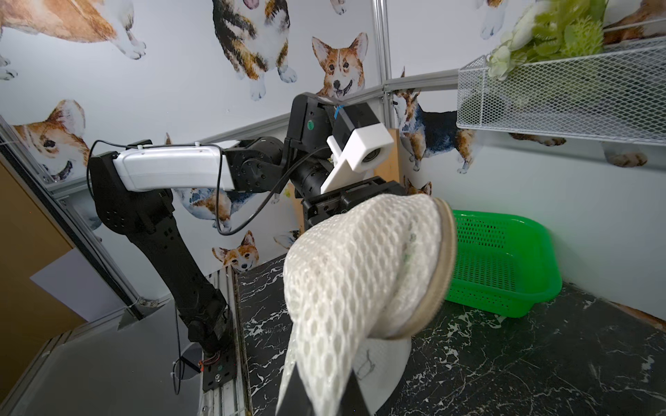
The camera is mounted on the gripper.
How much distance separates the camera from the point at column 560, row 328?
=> Close to 17.7 inches.
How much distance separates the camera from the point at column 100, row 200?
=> Close to 14.1 inches.
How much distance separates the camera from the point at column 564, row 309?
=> Close to 18.7 inches.
